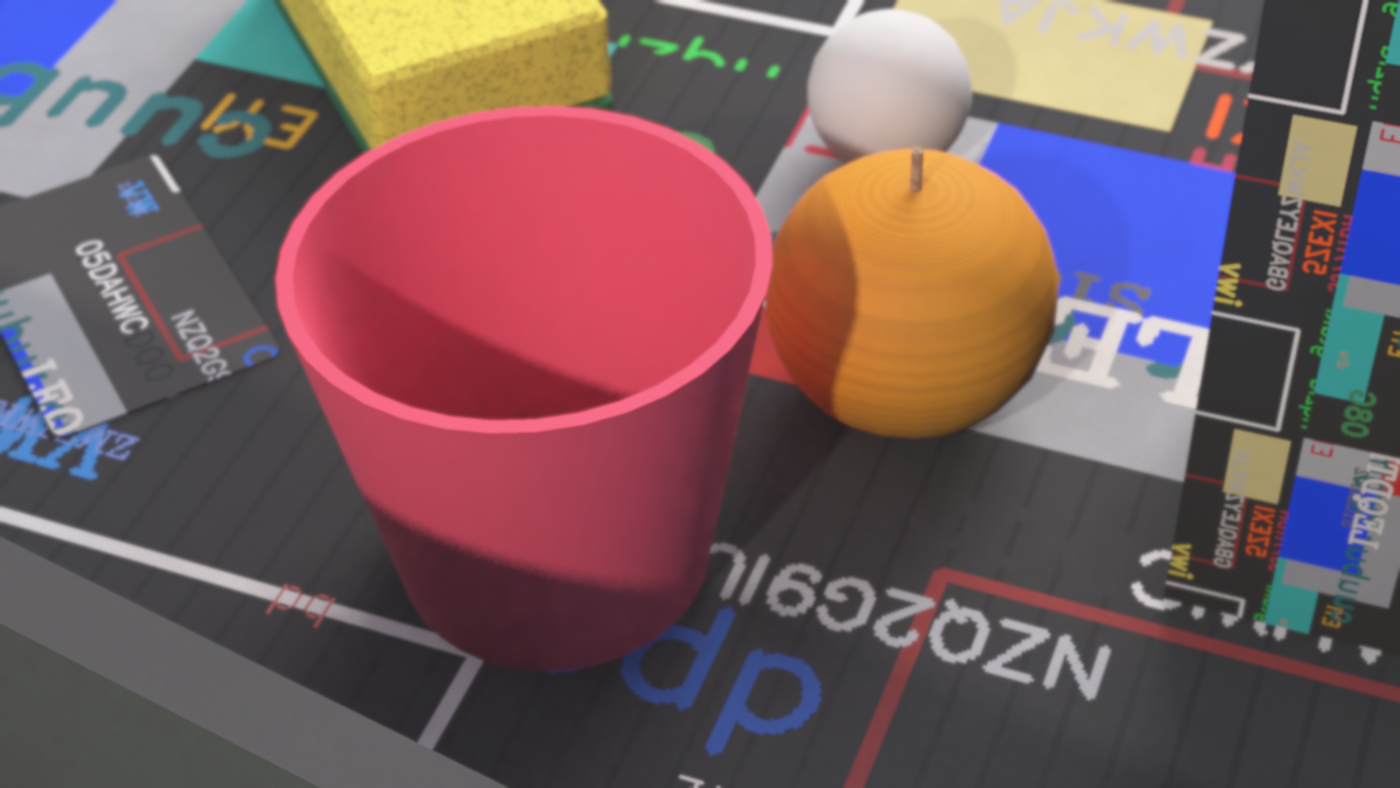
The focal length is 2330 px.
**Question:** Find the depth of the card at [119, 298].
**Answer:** It's about 54.9 centimetres away.

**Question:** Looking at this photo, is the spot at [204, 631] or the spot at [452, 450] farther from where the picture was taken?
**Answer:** My answer is the spot at [204, 631].

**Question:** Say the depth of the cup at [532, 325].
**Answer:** Approximately 49.0 centimetres.

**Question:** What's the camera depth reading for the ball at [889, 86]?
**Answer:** It's roughly 54.6 centimetres from the lens.

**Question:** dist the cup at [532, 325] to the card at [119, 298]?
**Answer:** I get 11.8 centimetres.

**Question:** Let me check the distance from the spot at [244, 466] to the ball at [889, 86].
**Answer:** It comes to 17.3 centimetres.

